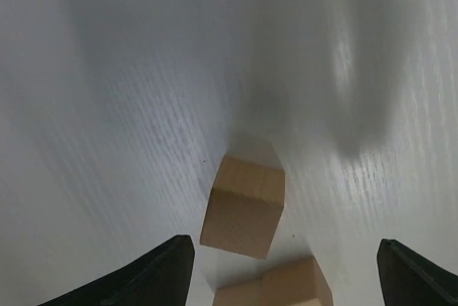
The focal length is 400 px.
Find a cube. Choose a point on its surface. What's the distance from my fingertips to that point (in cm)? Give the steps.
Where the fingertips would meet: pixel (282, 247), depth: about 14.9 cm
Cube: pixel (245, 207), depth: about 15.8 cm
Forward = object depth - fingertip depth = 15.8 - 14.9 = 0.9 cm
Right of the fingertips: about -1.5 cm
Down from the fingertips: about -1.5 cm
Straight-line distance = sqrt(forward^2 + right^2 + down^2) = sqrt(0.9^2 + (-1.5)^2 + (-1.5)^2) = 2.3 cm
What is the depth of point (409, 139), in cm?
17.3
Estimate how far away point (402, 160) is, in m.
0.178
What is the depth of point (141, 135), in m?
0.172
